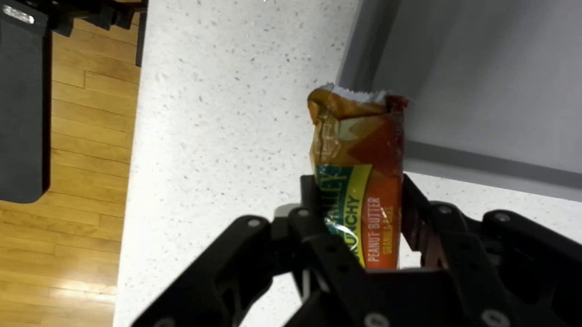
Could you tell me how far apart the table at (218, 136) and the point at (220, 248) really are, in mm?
149 mm
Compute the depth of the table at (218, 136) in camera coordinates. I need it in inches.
9.6 in
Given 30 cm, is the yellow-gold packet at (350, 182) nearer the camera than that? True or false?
True
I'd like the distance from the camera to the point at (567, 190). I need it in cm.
27.7 cm
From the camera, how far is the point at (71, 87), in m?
1.043 m
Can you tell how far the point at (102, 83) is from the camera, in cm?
104.5 cm
